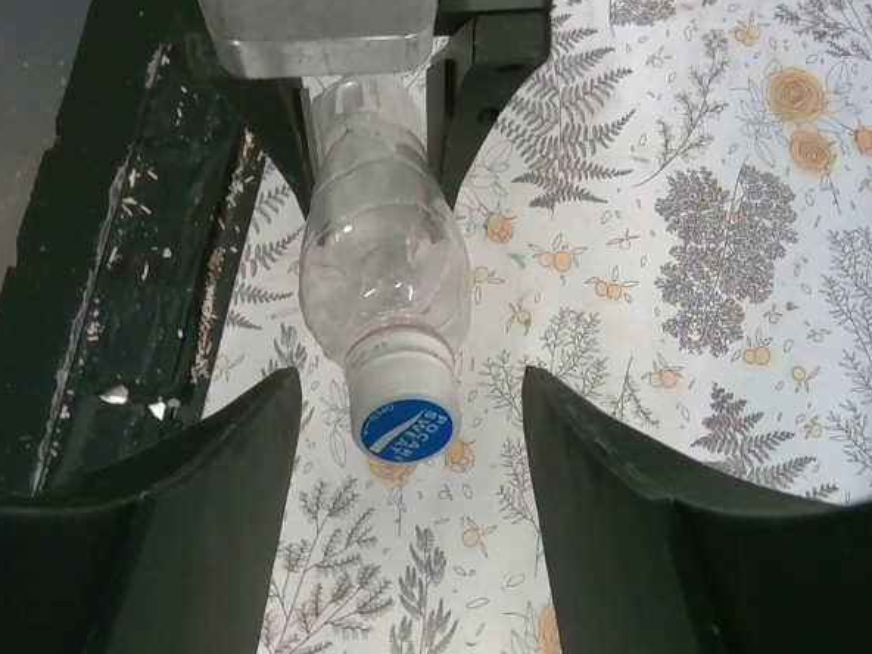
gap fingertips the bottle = 4 centimetres
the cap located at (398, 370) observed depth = 15 centimetres
